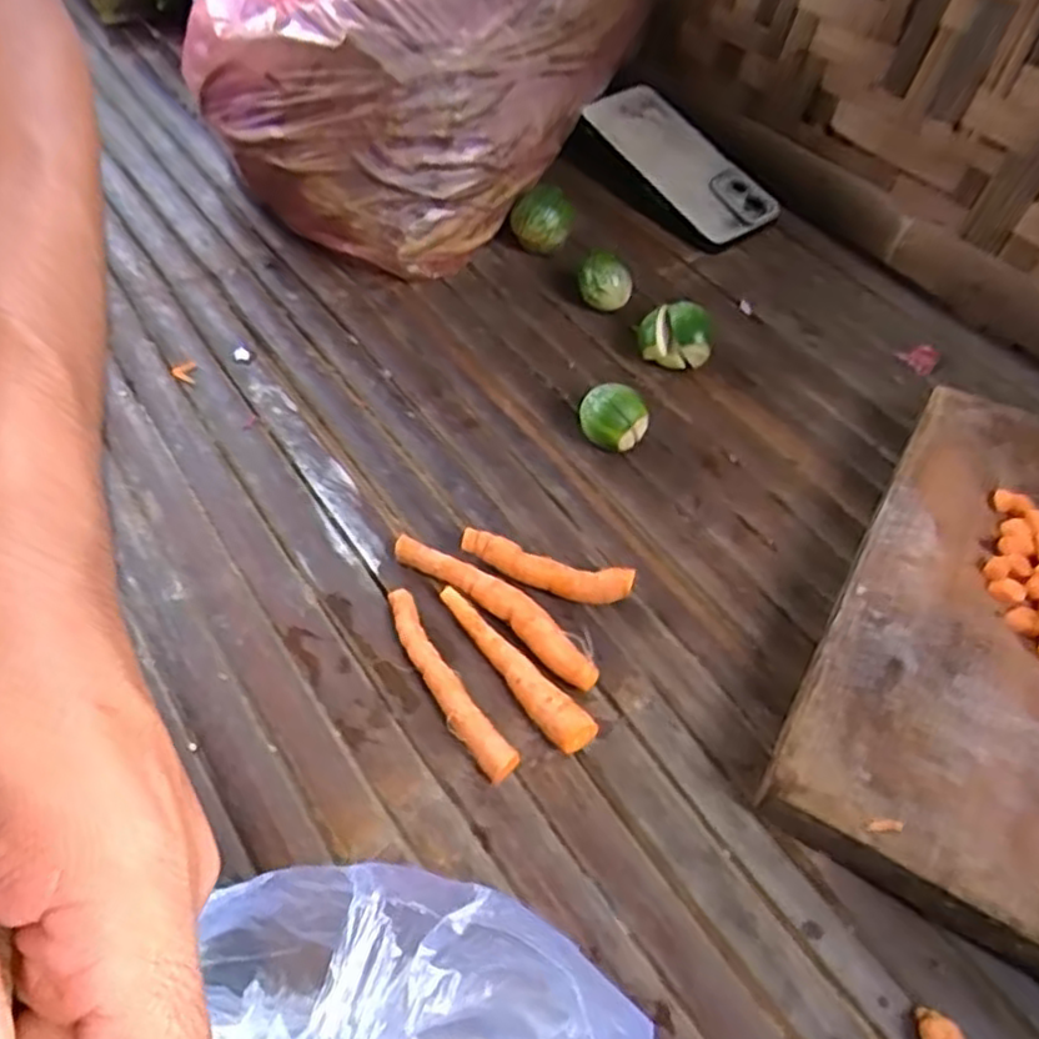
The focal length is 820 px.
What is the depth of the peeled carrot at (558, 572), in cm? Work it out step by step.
Edge pixels: (460, 546), (632, 590)
Actual span ≈ 9.4 cm
Span in pixels = √((632 − 460)² + (590 − 546)²) = 178 px
Distance = focal length × actual span / span in pixels = 820 × 9.4 / 178 = 43.3 cm
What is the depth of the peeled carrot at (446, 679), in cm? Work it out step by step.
Edge pixels: (387, 596), (507, 777)
Actual span ≈ 10.4 cm
Span in pixels = √((507 − 387)² + (777 − 596)²) = 217 px
Distance = focal length × actual span / span in pixels = 820 × 10.4 / 217 = 39.3 cm
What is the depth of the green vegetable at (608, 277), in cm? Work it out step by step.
Edge pixels: (605, 251), (606, 312)
Actual span ≈ 4.2 cm
Span in pixels = √((606 − 605)² + (312 − 251)²) = 61 px
Distance = focal length × actual span / span in pixels = 820 × 4.2 / 61 = 56.5 cm
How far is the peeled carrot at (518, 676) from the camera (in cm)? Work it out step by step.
Edge pixels: (439, 594), (589, 744)
Actual span ≈ 10.3 cm
Span in pixels = √((589 − 439)² + (744 − 594)²) = 212 px
Distance = focal length × actual span / span in pixels = 820 × 10.3 / 212 = 39.8 cm
